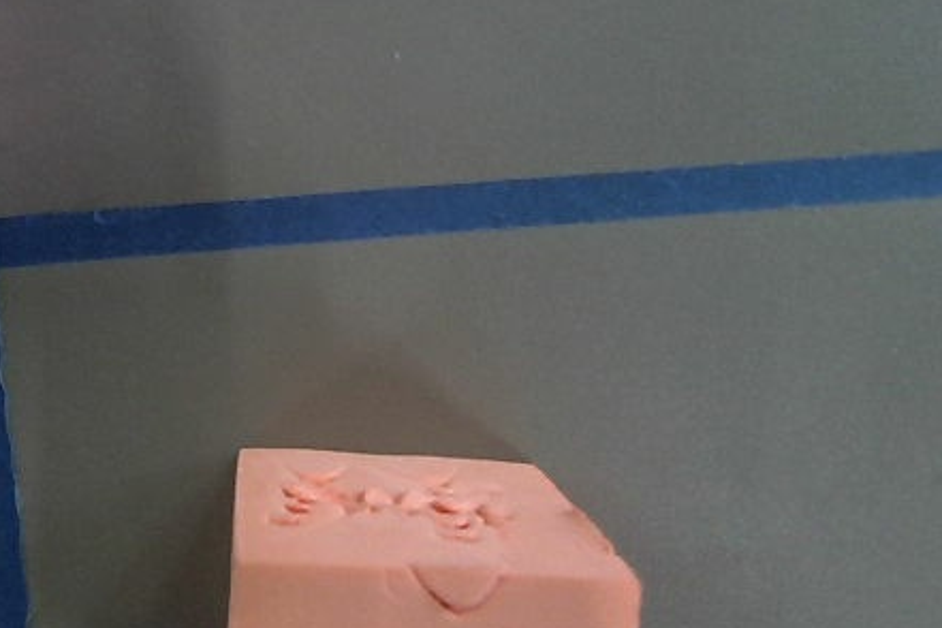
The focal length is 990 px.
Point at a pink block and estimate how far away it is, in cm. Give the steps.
Pixel: (434, 614)
Edge pixels: (231, 611), (637, 626)
Span in pixels = √((637 - 231)² + (626 - 611)²) = 406 px
Actual span ≈ 6.0 cm
Depth = focal length · actual span / span in pixels = 990 · 6.0 / 406 = 14.6 cm
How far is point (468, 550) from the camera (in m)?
0.152
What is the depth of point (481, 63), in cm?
19.6
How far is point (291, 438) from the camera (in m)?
0.201
